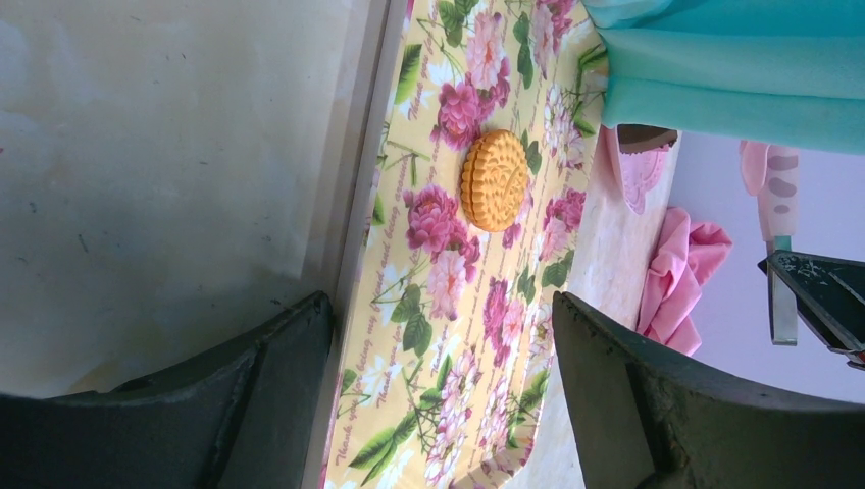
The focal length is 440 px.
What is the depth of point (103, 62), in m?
0.091
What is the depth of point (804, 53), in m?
0.192
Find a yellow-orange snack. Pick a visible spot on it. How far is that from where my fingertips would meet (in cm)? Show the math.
Where the fingertips would meet: pixel (439, 301), depth ~ 14.9 cm
Yellow-orange snack: pixel (494, 168), depth ~ 19.9 cm
Ahead = object depth - fingertip depth = 19.9 - 14.9 = 5.0 cm
Right of the fingertips ~ 2.5 cm
Down from the fingertips ~ -5.4 cm
Straight-line distance = sqrt(ahead**2 + right**2 + down**2) = sqrt(5.0**2 + 2.5**2 + (-5.4)**2) = 7.8 cm
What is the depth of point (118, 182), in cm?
9.7
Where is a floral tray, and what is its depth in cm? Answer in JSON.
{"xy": [503, 66], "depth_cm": 21.4}
